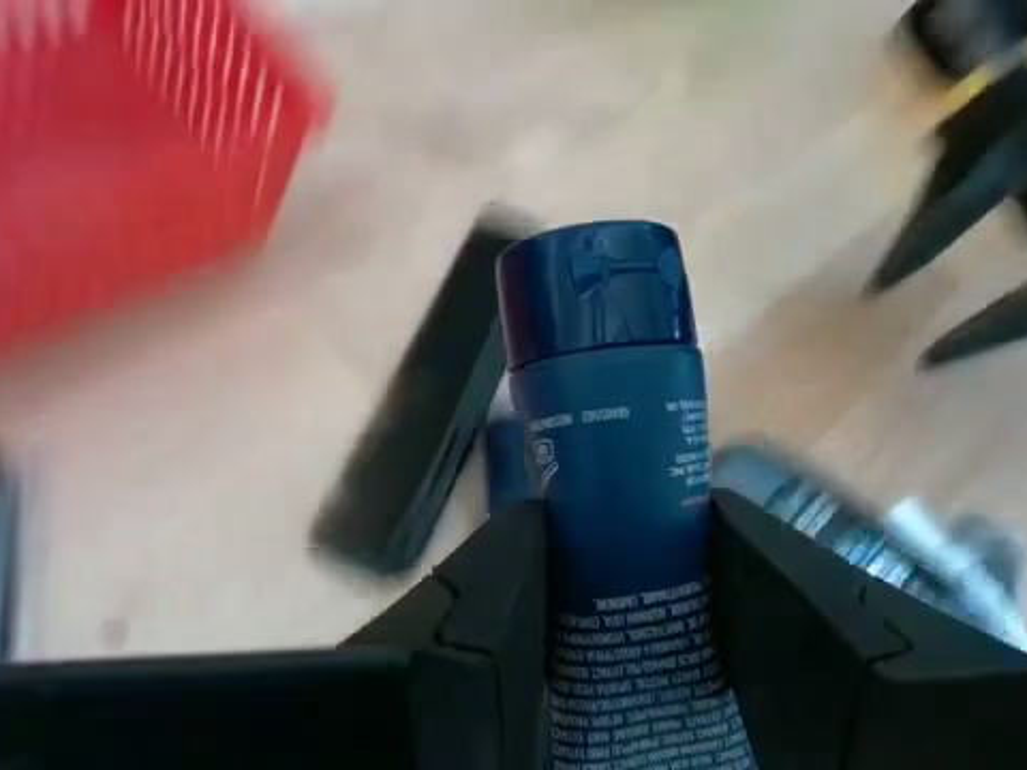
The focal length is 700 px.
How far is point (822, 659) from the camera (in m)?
0.067
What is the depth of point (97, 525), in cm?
16.4
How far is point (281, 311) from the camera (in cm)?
20.2
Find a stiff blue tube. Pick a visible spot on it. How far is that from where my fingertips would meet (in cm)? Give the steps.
Where the fingertips would meet: pixel (628, 514), depth ~ 11.0 cm
Stiff blue tube: pixel (598, 324), depth ~ 9.1 cm
Forward = object depth - fingertip depth = 9.1 - 11.0 = -1.9 cm
Right of the fingertips ~ -0.6 cm
Down from the fingertips ~ -2.8 cm
Total distance = sqrt(forward**2 + right**2 + down**2) = sqrt((-1.9)**2 + (-0.6)**2 + (-2.8)**2) = 3.4 cm
